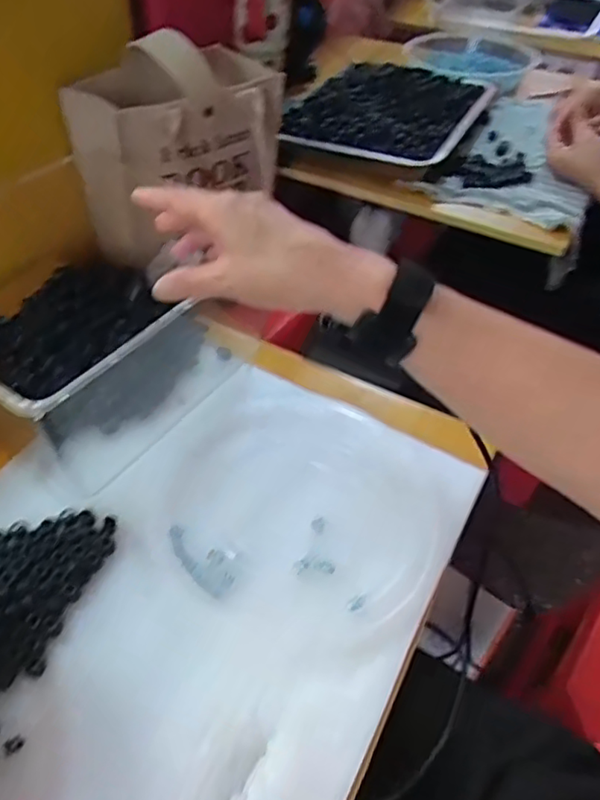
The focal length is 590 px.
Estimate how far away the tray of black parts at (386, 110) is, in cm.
92.3
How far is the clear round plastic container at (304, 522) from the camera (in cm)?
53.6
